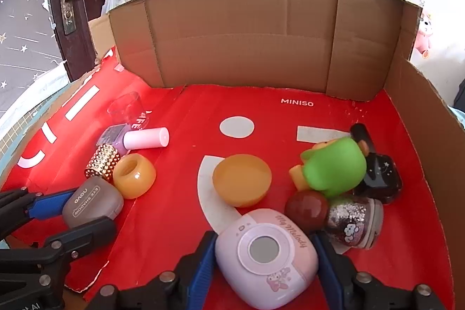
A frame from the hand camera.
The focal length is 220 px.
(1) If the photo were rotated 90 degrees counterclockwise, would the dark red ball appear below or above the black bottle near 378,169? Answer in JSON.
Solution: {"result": "below"}
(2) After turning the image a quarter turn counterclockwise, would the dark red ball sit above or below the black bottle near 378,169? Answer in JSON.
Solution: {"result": "below"}
